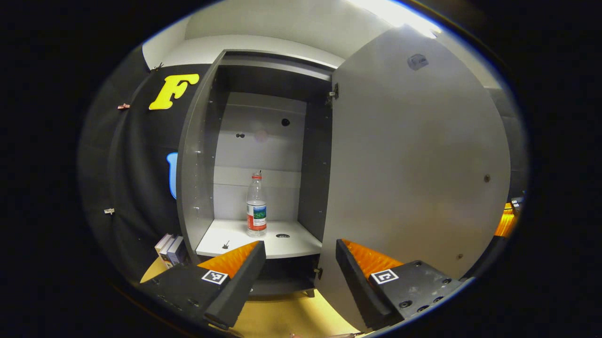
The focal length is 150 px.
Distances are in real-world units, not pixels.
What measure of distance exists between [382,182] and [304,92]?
499mm

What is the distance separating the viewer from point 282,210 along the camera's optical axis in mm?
611

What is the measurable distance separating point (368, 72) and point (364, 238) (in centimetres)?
38.9

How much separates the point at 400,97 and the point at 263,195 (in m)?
0.44

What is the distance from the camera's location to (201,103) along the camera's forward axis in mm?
275

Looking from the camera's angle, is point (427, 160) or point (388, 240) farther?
point (388, 240)

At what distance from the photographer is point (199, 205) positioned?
0.35 m

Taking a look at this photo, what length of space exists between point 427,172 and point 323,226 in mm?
336

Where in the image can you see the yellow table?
[282,319]

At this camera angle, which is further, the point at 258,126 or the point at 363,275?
the point at 258,126

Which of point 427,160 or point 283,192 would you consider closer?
point 427,160

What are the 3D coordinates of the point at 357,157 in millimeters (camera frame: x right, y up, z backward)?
(116, 31, -286)

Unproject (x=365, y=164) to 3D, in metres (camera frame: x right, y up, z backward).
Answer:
(0.122, 0.013, -0.263)

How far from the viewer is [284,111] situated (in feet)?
2.04

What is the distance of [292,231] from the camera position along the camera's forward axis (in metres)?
0.51

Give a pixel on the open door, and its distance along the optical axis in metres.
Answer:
(414,164), 0.165 metres

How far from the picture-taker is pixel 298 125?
638mm

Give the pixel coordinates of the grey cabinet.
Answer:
(202, 155)

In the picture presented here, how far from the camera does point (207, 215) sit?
0.42 m

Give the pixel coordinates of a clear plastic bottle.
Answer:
(256, 206)

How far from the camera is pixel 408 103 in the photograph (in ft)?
0.54
